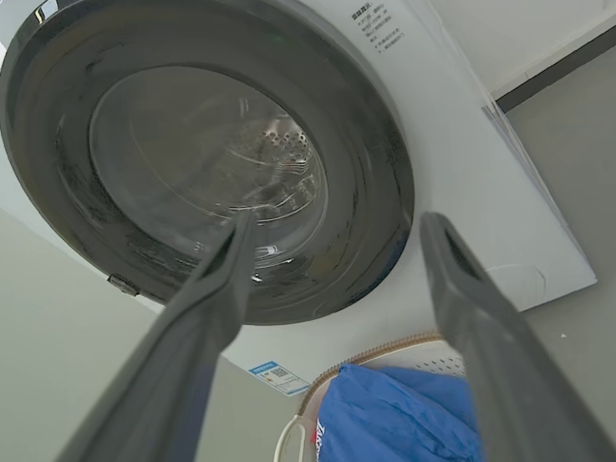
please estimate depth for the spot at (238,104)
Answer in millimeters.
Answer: Somewhere near 471 mm.
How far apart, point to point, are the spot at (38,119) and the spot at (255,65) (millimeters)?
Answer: Roughly 266 mm.
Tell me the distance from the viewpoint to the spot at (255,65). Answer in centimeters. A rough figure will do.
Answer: The spot at (255,65) sits about 38 cm away.
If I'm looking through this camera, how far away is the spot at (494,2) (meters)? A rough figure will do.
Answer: It's 0.84 m away.
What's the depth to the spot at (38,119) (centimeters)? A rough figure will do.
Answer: 46 cm from the camera.
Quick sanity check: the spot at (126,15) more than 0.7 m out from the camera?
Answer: Nope
